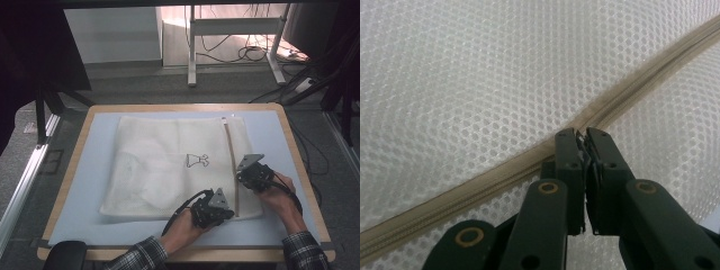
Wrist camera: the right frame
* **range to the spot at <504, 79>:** 10.5 centimetres.
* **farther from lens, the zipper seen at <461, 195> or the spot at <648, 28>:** The spot at <648, 28>.
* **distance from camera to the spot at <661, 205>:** 5.8 centimetres.
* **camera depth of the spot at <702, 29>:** 13.0 centimetres.
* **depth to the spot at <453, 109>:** 9.6 centimetres.
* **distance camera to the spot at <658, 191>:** 6.3 centimetres.
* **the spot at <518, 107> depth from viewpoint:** 10.0 centimetres.
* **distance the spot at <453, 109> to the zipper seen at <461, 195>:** 3.2 centimetres.
